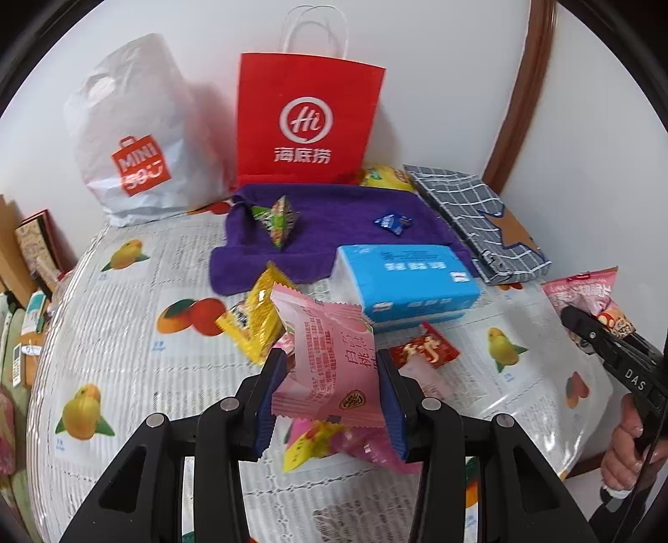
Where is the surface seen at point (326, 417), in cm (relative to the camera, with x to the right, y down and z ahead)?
(-0.1, 5.2, 9.7)

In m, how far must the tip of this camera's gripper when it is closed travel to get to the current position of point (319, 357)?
0.029

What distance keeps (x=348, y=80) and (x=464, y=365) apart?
0.434 m

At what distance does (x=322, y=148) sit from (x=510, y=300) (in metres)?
0.409

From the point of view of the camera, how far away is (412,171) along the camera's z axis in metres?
0.512

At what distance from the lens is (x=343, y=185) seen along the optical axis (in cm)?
44.5

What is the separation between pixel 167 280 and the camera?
0.276m

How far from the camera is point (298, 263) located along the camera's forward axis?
0.286 metres

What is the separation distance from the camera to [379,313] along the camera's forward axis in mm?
236

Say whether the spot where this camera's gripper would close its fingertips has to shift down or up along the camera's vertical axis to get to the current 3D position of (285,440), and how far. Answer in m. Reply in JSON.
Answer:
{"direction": "down", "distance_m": 0.085}

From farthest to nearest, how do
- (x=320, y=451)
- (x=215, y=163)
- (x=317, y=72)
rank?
(x=215, y=163) > (x=317, y=72) > (x=320, y=451)

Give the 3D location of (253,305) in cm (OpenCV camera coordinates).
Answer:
(-6.8, 1.3, 22.3)

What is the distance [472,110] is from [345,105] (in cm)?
40.0

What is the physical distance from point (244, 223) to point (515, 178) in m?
0.735

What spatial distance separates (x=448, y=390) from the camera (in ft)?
0.654

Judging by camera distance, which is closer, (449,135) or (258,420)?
(258,420)

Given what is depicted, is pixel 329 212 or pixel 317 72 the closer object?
pixel 317 72

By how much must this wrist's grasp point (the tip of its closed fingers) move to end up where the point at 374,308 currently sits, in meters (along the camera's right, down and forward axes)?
(0.041, -0.019, 0.097)

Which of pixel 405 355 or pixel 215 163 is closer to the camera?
pixel 405 355

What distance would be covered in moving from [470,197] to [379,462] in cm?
59.1

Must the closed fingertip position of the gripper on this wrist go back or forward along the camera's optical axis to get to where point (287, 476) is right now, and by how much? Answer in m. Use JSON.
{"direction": "forward", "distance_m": 0.027}

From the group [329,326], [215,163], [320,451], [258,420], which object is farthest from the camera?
[215,163]

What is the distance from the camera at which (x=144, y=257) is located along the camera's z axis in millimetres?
297

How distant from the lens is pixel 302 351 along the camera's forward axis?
10.2cm

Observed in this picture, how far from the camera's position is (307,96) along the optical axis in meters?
0.317

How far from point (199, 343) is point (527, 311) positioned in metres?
0.475

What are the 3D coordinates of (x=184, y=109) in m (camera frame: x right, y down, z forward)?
(-0.211, -0.264, 0.260)
